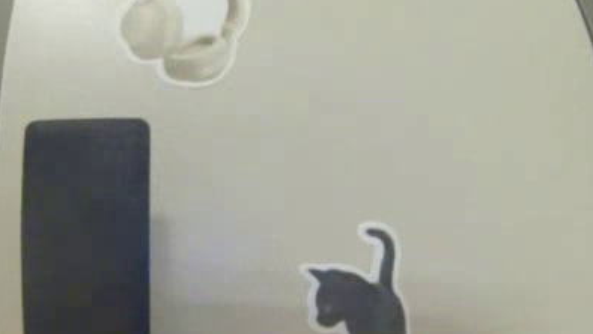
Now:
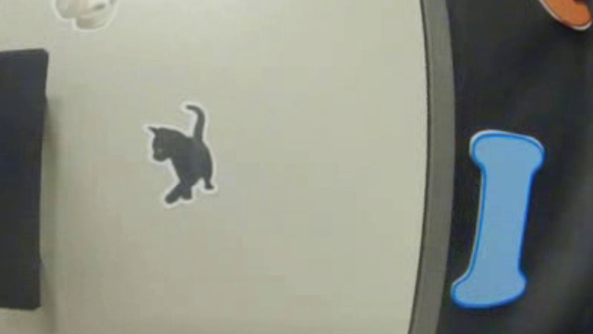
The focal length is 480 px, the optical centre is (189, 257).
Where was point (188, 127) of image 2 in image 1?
[371, 250]
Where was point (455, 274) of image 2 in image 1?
out of view
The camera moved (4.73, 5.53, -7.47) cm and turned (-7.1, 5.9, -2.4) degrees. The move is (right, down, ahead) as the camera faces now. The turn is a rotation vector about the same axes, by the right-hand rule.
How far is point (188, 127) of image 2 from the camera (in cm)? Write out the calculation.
Same point in image 1: (371, 250)
Lens distortion: too large to triangulate
Depth by eye ≈ 23.7 cm
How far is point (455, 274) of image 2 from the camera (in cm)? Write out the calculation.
Same point in image 1: out of view, so can't triangulate
Depth by eye ≈ 57.4 cm
